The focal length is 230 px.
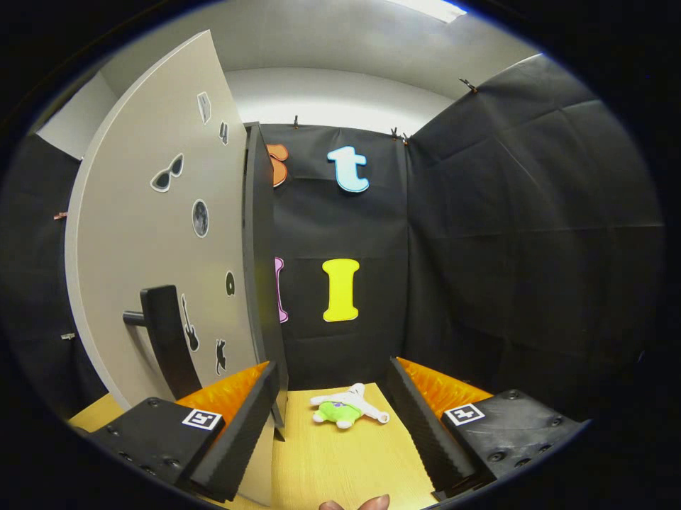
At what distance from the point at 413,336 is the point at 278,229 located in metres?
0.832

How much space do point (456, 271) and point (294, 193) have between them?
740 millimetres

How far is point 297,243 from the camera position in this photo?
90.0 centimetres

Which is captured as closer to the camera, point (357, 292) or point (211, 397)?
point (211, 397)

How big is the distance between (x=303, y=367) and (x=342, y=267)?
0.537 m

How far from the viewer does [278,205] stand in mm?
862

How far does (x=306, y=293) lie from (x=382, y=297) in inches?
14.80

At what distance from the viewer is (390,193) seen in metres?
1.074

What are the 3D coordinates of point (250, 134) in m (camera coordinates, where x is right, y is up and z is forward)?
(-0.122, 0.192, 0.258)

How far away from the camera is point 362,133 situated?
104.9 centimetres

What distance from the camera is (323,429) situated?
0.919ft

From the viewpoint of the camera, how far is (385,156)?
3.536 feet

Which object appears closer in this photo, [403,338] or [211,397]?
[211,397]

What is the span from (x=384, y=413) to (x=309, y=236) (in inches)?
30.30

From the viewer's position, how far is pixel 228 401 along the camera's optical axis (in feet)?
0.254

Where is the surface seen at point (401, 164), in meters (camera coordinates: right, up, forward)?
(0.329, 0.542, 1.092)

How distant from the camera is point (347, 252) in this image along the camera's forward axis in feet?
3.287

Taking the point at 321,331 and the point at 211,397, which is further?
the point at 321,331

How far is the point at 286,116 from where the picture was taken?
884mm

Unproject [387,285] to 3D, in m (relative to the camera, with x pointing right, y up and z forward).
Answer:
(0.226, -0.162, 1.064)

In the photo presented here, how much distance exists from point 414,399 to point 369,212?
39.75 inches
